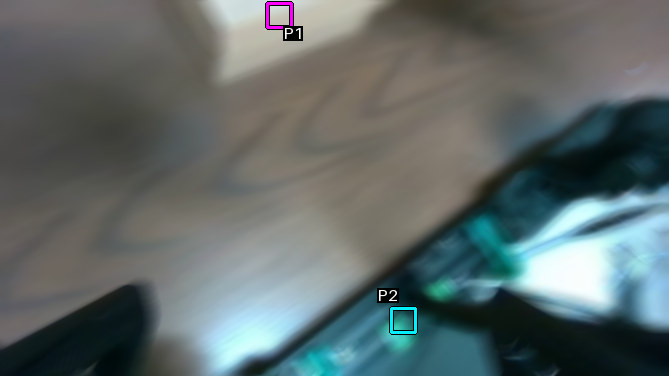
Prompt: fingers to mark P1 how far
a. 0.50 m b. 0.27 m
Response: b

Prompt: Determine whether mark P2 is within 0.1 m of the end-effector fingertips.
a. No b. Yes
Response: a

